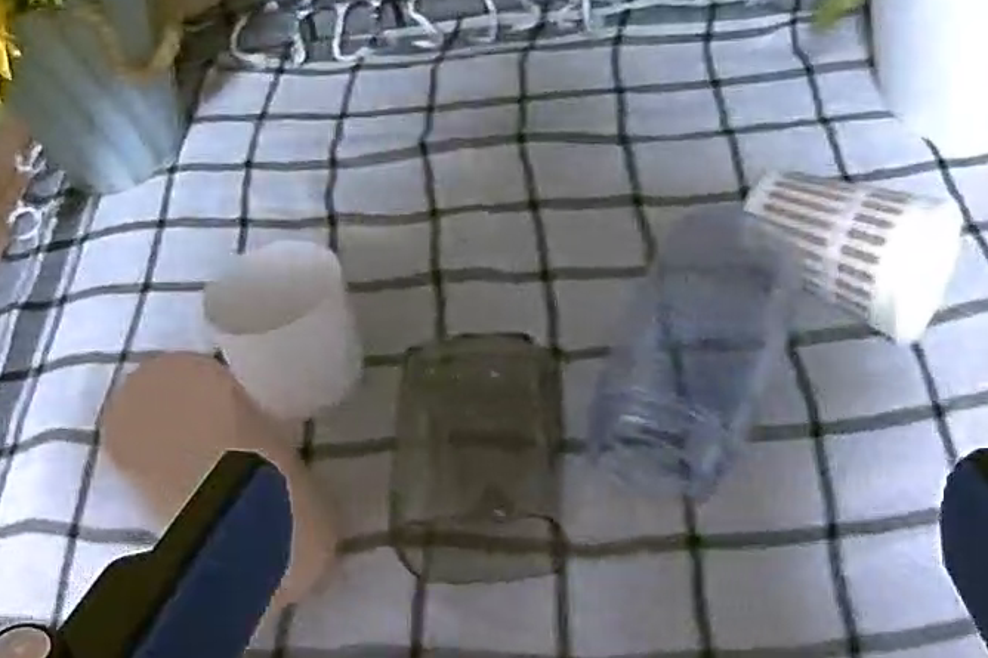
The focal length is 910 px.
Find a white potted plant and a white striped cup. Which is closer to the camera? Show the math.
White potted plant: at (987, 21), depth ≈ 44.8 cm
White striped cup: at (861, 243), depth ≈ 39.8 cm
Compare the depths: 39.8 < 44.8
Closer: white striped cup
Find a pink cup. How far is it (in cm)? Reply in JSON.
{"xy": [188, 431], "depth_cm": 29.0}
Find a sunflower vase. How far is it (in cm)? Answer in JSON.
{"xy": [77, 21], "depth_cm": 44.3}
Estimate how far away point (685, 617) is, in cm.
33.5
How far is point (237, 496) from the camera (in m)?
0.10
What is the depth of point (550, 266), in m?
0.48
